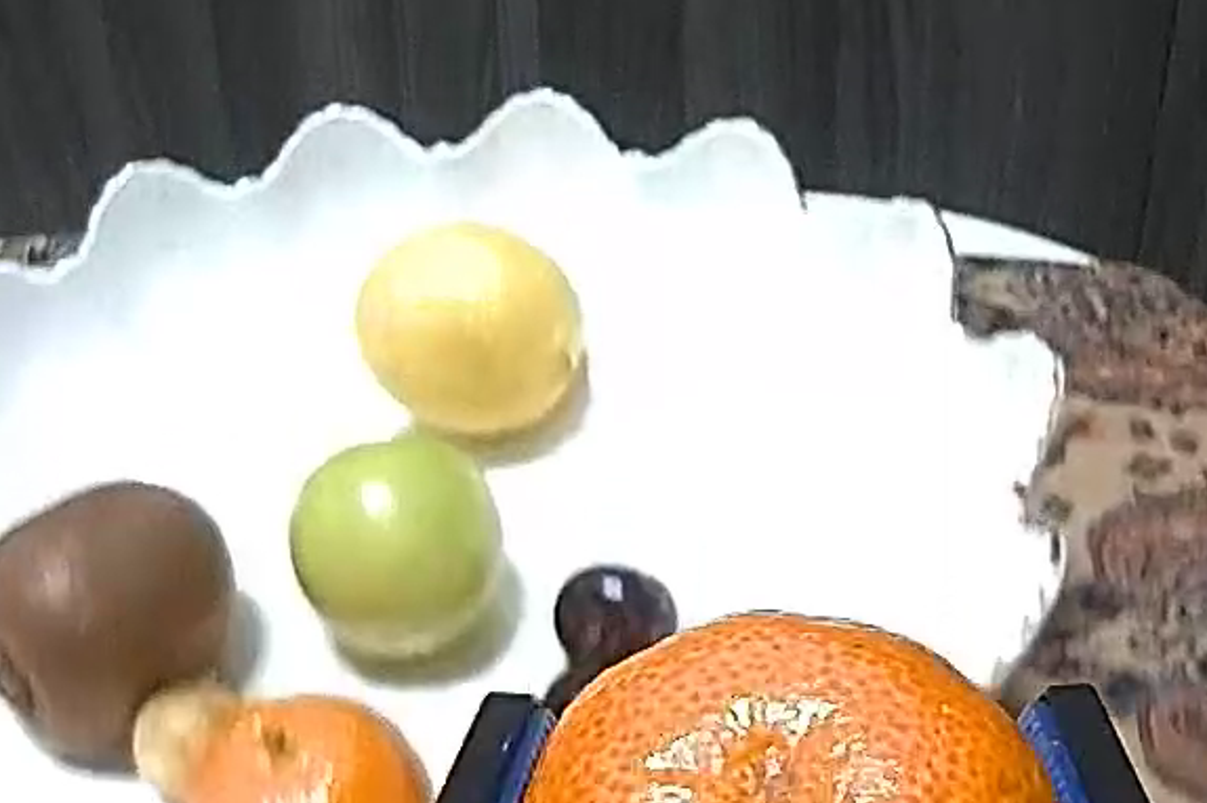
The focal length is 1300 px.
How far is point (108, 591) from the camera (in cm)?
23.5
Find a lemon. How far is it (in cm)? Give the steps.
Position in the image: (467, 314)
Edge pixels: (392, 249), (554, 411)
Size in the image = √((554 - 392)² + (411 - 249)²) = 229 px
Physical size ≈ 5.8 cm
Distance = focal length × physical size / size in the image = 1300 × 5.8 / 229 = 32.9 cm
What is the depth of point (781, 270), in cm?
33.4
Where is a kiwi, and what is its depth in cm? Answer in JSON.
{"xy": [106, 600], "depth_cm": 23.4}
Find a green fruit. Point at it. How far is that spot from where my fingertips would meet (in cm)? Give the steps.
Where the fingertips would meet: at (795, 740), depth ≈ 12.9 cm
Green fruit: at (398, 524), depth ≈ 25.8 cm
Forward = object depth - fingertip depth = 25.8 - 12.9 = 12.9 cm
Right of the fingertips ≈ -8.1 cm
Down from the fingertips ≈ -0.7 cm
Straight-line distance = √(forward² + right² + down²) = √(12.9² + (-8.1)² + (-0.7)²) = 15.2 cm
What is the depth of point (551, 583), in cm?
30.1
